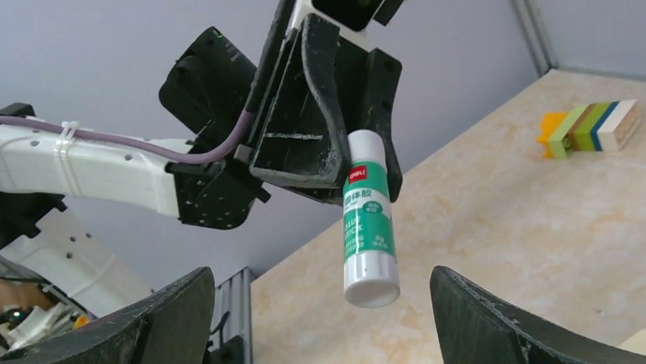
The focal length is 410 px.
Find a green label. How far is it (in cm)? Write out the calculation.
Position in the image: (368, 209)
Edge pixels: (344, 211), (390, 208)
Apparent size = sqrt((390 - 344)**2 + (211 - 208)**2) = 46 px
Real size ~ 1.8 cm
Depth = focal length * real size / apparent size = 410 * 1.8 / 46 = 16.0 cm
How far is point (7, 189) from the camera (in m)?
0.371
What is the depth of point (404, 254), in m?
0.596
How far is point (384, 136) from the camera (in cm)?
21.3
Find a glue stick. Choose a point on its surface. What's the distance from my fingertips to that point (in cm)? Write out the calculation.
Where the fingertips would meet: pixel (323, 275), depth ~ 14.9 cm
Glue stick: pixel (370, 261), depth ~ 13.7 cm
Ahead = object depth - fingertip depth = 13.7 - 14.9 = -1.2 cm
Right of the fingertips ~ 1.6 cm
Down from the fingertips ~ -0.6 cm
Straight-line distance = sqrt(ahead**2 + right**2 + down**2) = sqrt((-1.2)**2 + 1.6**2 + (-0.6)**2) = 2.1 cm
